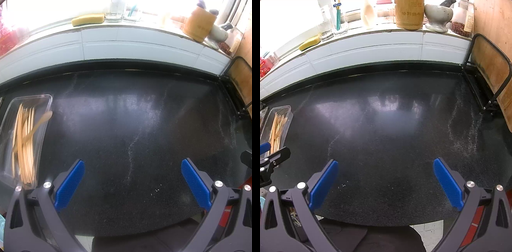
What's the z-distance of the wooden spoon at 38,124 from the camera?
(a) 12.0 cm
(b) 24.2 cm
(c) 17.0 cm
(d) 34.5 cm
b
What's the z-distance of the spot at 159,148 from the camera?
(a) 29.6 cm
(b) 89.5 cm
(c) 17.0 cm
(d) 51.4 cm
a
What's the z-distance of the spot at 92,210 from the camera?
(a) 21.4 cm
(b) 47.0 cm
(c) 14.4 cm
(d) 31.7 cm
a
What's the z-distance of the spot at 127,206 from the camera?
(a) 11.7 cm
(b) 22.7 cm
b
